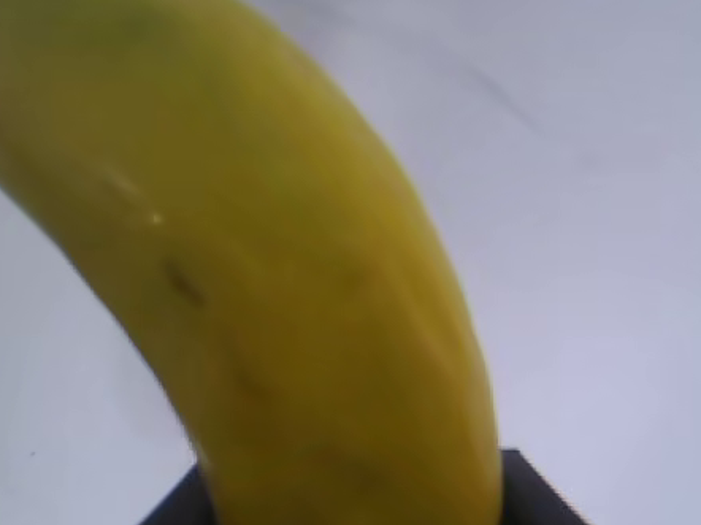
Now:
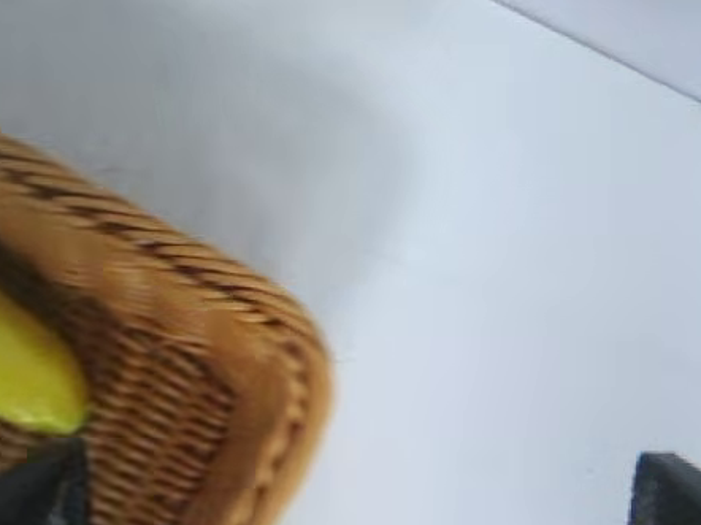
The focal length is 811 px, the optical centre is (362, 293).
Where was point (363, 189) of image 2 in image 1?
out of view
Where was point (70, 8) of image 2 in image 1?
out of view
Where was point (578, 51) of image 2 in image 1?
out of view
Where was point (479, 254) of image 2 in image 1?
out of view
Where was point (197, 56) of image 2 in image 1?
out of view
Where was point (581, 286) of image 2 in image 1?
out of view
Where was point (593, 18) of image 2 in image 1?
out of view
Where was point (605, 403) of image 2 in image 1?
out of view
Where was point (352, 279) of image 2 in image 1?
out of view
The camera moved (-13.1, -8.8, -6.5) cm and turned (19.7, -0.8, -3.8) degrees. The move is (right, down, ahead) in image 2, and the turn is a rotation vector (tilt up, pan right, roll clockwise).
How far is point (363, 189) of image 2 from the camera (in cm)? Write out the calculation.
In image 1: out of view, so can't triangulate
Depth ≈ 33.3 cm
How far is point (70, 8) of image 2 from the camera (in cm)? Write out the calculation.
In image 1: out of view, so can't triangulate
Depth ≈ 34.1 cm
